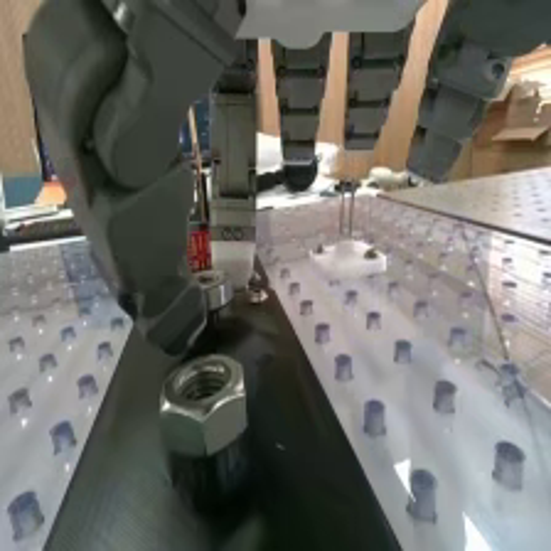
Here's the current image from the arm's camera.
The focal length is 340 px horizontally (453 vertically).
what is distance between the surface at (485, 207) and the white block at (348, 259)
Roughly 7.8 inches
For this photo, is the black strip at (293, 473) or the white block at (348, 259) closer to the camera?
The black strip
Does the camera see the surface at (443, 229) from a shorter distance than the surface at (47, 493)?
No
